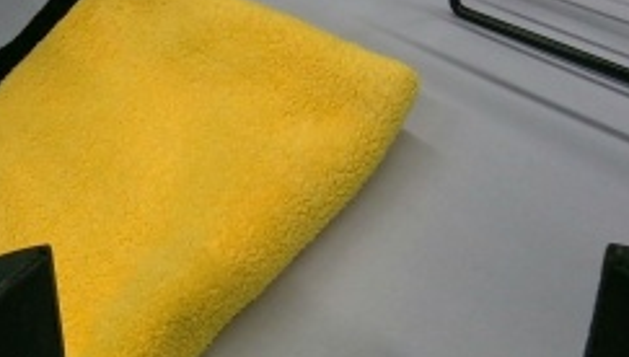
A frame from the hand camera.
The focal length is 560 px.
Q: How far from the camera would you say pixel (278, 327) is, in metres?
A: approx. 0.154 m
Q: Please tell me whether pixel (11, 213) or pixel (337, 1) is farther from the camera.
A: pixel (337, 1)
Q: Tell me the distance from the viewpoint to pixel (412, 342). Report lengths in metres.
A: approx. 0.149 m
Q: How far is pixel (236, 275) from me, looking through this camera, in metres?
A: approx. 0.148 m
Q: Report the depth value at pixel (560, 187). Report lengths in metres.
A: approx. 0.180 m
